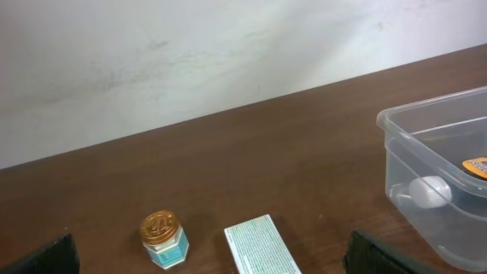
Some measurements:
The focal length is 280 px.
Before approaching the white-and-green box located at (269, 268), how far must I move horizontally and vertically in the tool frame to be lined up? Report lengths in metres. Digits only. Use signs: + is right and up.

(0.048, -0.122)

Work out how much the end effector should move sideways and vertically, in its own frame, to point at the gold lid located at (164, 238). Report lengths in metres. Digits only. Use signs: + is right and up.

(-0.049, -0.129)

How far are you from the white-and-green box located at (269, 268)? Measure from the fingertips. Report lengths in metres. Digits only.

0.162

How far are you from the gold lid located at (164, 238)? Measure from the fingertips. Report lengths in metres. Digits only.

0.194

